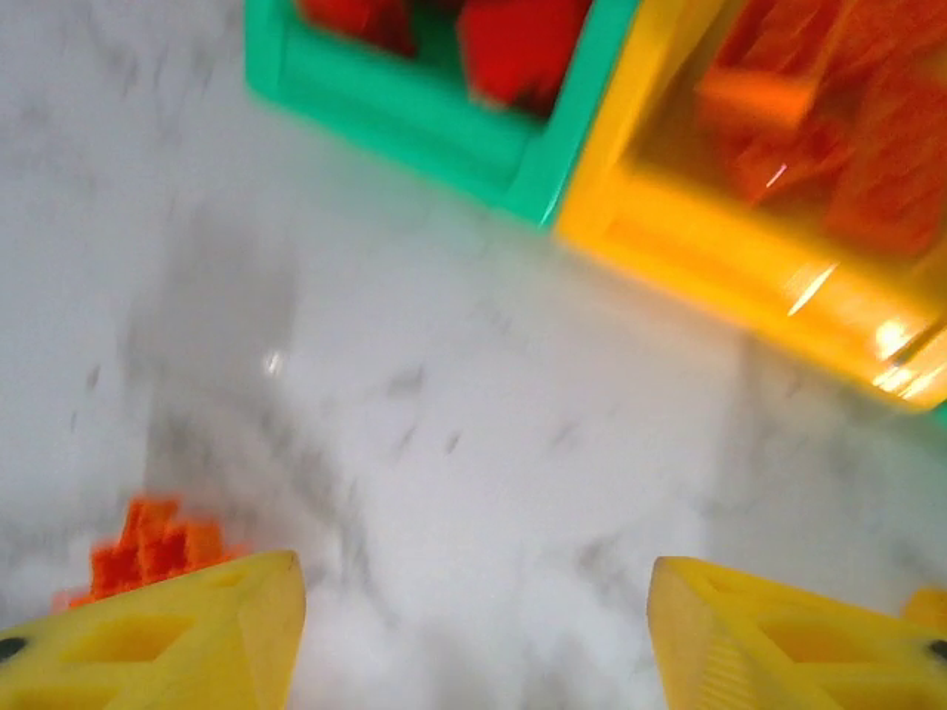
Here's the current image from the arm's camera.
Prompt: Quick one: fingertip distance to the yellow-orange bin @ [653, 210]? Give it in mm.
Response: 119 mm.

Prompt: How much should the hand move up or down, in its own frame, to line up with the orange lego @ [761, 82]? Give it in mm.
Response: 75 mm up.

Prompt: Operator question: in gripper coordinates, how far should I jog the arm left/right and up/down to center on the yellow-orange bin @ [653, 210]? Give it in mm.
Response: 50 mm right, 41 mm up.

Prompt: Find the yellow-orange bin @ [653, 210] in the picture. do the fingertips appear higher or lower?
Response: Lower.

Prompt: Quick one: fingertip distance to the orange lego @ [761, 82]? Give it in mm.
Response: 168 mm.

